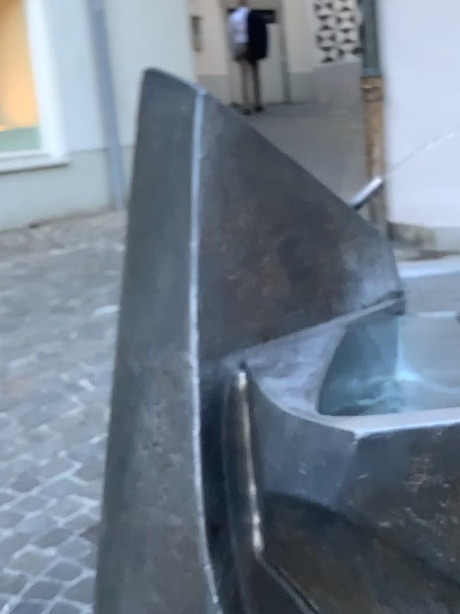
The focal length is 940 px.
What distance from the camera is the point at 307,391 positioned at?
130cm

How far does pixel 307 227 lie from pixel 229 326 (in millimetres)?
221

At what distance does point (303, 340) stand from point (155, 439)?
10.5 inches

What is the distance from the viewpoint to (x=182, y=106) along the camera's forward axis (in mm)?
1363

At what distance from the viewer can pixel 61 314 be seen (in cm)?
430

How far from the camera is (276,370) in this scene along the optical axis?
1304mm

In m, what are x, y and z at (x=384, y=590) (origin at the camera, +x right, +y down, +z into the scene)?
(0.19, 0.34, 1.13)

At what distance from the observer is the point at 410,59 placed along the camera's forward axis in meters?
4.76

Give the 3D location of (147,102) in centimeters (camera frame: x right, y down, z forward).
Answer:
(-12, -30, 138)

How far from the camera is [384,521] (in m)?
1.02

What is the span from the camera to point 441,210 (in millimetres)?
4764

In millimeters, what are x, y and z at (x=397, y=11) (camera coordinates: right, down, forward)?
(864, -1521, 4760)

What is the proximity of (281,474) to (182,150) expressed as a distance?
0.52m

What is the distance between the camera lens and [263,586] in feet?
4.51

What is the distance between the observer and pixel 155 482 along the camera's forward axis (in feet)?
4.29
